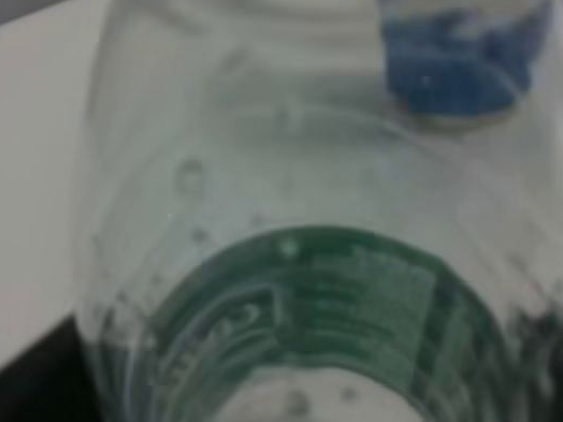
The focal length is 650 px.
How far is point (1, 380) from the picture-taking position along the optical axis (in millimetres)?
93

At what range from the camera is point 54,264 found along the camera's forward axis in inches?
7.19

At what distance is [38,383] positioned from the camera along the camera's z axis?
0.308 ft

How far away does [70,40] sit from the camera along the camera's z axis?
0.264m

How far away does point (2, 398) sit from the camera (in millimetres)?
89

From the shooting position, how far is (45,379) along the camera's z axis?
0.095 meters

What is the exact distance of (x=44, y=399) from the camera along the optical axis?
0.093m

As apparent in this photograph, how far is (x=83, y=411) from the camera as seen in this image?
108 millimetres
